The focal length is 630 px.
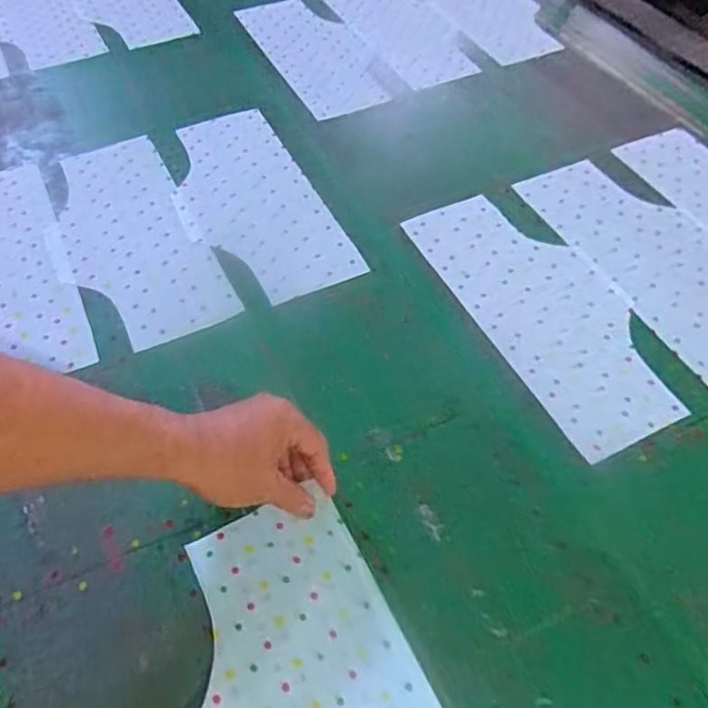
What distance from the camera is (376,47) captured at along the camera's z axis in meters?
0.973

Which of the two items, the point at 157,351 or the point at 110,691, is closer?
the point at 110,691

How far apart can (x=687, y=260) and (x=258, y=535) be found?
572 millimetres

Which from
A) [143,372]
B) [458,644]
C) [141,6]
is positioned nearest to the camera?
[458,644]

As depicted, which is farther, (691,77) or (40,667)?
(691,77)

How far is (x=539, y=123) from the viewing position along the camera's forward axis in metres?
0.886

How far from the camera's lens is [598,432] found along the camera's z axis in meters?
0.636

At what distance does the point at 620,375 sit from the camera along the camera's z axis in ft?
2.209

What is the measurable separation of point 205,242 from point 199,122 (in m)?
0.241

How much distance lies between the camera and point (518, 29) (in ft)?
3.392

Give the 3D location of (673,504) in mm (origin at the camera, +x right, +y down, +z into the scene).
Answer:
(267, 122, 604)

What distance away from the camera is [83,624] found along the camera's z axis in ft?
1.632

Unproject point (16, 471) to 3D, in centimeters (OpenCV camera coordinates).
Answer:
(-21.4, 7.3, 38.7)

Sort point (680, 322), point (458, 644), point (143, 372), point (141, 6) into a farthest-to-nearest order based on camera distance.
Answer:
point (141, 6) > point (680, 322) > point (143, 372) > point (458, 644)

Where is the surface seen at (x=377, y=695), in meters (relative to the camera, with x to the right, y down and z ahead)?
(0.012, 0.240, 0.499)

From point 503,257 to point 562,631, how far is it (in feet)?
1.256

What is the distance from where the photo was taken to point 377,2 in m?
1.072

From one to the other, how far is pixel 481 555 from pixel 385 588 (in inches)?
3.39

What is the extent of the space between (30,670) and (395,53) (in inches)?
35.79

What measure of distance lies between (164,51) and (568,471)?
84.1 cm

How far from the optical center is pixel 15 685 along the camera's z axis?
0.471 meters

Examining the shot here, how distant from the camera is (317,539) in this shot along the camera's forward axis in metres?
0.549

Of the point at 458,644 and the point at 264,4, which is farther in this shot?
the point at 264,4
